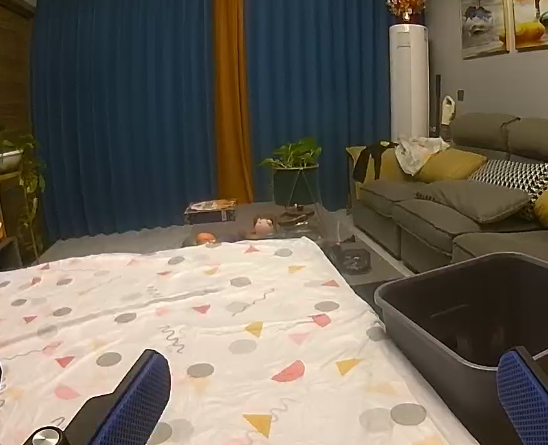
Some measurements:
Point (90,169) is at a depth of 11 ft.
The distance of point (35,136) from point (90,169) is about 2 ft.
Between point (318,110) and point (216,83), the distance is 3 ft.
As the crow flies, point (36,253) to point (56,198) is 3 ft.
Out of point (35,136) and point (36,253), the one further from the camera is point (35,136).
